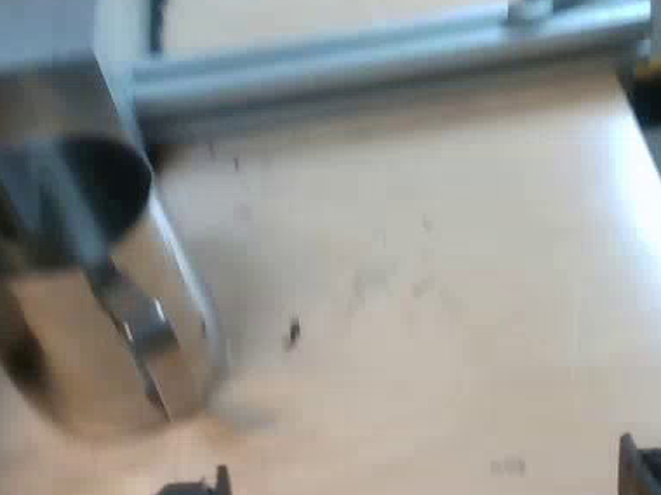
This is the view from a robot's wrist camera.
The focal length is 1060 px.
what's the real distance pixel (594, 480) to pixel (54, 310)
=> 0.186 m
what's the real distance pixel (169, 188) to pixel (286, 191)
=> 0.055 m
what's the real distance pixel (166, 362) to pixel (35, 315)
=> 0.047 m
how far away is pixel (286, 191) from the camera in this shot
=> 0.479 m
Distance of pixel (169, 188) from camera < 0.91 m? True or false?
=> True
